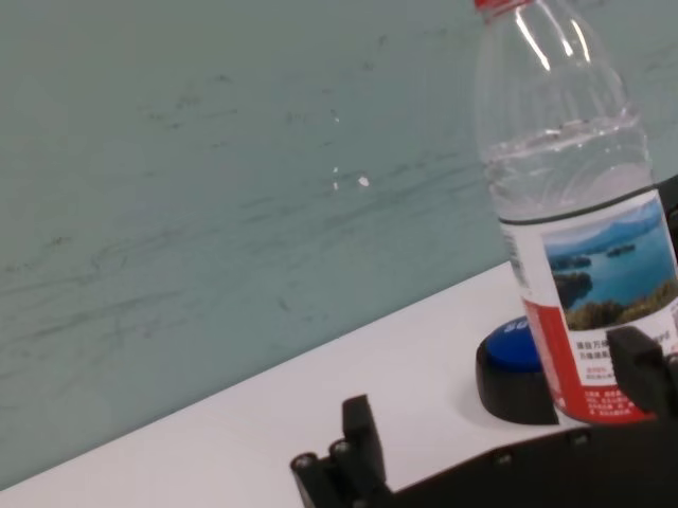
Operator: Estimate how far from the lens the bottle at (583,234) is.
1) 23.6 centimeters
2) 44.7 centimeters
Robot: 1) 23.6 centimeters
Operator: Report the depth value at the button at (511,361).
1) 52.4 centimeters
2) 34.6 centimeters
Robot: 2) 34.6 centimeters
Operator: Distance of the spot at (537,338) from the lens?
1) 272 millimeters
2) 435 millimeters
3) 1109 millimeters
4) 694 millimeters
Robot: 1) 272 millimeters
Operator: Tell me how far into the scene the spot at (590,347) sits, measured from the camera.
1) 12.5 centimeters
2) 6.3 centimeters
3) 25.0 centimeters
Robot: 3) 25.0 centimeters
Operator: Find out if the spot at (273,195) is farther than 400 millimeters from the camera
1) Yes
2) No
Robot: 1) Yes
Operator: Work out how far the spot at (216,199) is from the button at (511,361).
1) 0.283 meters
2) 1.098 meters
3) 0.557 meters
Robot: 1) 0.283 meters
